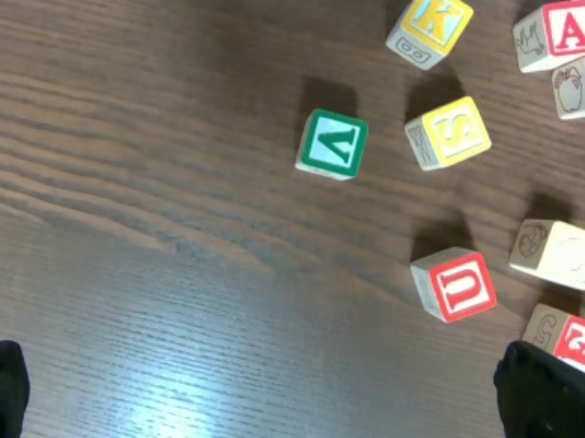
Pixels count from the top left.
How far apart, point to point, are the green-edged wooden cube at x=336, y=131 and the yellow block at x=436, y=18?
82 millimetres
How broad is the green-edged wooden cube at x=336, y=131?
32 millimetres
